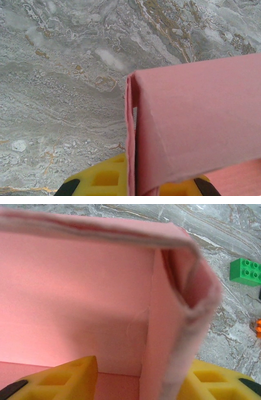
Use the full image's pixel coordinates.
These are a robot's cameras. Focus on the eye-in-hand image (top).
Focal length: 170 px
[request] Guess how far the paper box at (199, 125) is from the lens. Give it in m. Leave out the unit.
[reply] 0.071
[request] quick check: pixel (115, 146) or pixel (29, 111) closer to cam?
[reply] pixel (29, 111)
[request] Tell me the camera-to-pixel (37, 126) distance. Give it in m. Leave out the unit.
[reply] 0.149
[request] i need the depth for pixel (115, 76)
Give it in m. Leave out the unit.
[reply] 0.177
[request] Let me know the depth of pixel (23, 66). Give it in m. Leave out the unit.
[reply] 0.146
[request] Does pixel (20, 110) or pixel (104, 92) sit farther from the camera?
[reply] pixel (104, 92)
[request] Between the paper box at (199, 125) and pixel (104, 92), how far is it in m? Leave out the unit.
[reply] 0.117
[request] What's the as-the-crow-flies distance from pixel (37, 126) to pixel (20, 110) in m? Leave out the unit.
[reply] 0.020
